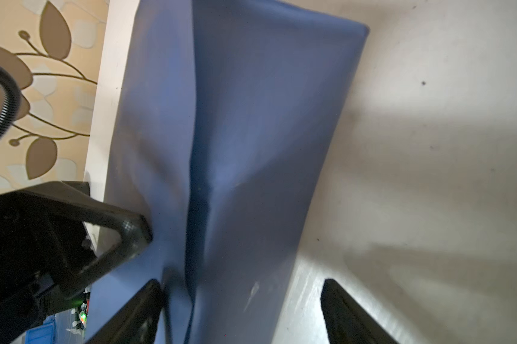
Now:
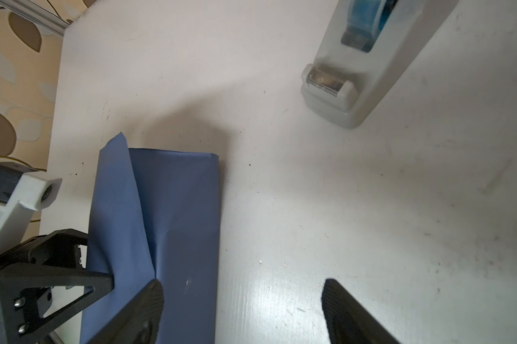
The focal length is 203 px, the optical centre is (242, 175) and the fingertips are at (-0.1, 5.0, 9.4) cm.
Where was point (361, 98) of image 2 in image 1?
out of view
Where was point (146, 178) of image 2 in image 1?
[214, 57]
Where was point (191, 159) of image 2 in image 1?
[316, 30]
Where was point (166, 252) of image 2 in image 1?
[222, 224]
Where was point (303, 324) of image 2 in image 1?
out of view
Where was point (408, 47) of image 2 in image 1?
out of view
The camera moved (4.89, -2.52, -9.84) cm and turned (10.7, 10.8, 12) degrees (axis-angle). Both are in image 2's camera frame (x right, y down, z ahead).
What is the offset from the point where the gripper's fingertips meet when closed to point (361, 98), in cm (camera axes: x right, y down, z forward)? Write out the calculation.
Match in image 1: out of view, so can't triangulate
Depth ≈ 14.0 cm
Right of the camera ≈ 8.2 cm
Down from the camera ≈ -5.0 cm
Offset = (right, down, depth) − fingertips = (8.2, -5.0, 14.0) − (-0.1, 5.0, 9.4) = (8.3, -10.0, 4.6) cm
Between the fingers? no
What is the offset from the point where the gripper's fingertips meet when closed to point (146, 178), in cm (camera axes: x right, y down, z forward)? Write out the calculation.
Match in image 1: (214, 57)
Lens distortion: small
Without the rotation = (214, 57) rotated by (-10.7, -10.8, -12) degrees = (158, 110)
Parallax in y = 110 − 178 = -68 px
Pixels from centre = 110 − 175 = -65 px
Depth = (focal length × move down − pixels from centre × move ahead) ÷ parallax = (203 × (-2.52) − (-65) × (-9.84)) ÷ (-68) = (-511.56 − 639.6) ÷ (-68) = -1151.16 ÷ (-68) = 16.9 cm
Right of the camera = (x − centre x) × depth ÷ focal length = (146 − 242) × 16.9 ÷ 203 = -8.0 cm
Down from the camera = (y − centre y) × depth ÷ focal length = (178 − 175) × 16.9 ÷ 203 = 0.2 cm
Offset = (right, down, depth) − fingertips = (-8.0, 0.2, 16.9) − (-0.1, 5.0, 9.4) = (-7.9, -4.8, 7.5) cm
Between the fingers? no
